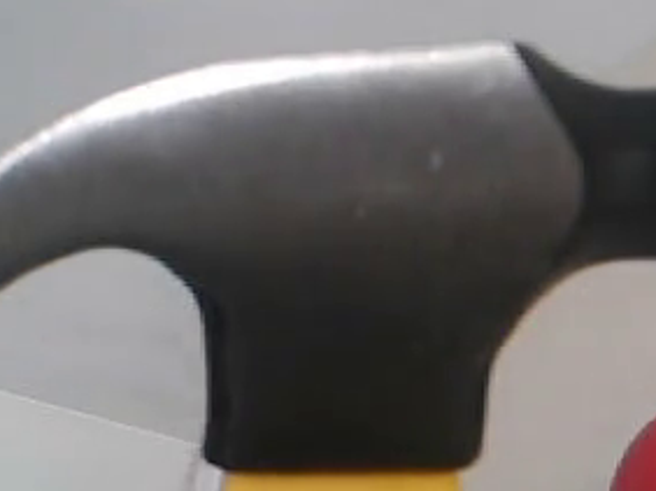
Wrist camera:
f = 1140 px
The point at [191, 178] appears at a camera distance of 3.4 inches.
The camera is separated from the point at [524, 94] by 3.4 inches.
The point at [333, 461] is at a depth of 3.7 inches.
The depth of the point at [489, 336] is 3.6 inches.
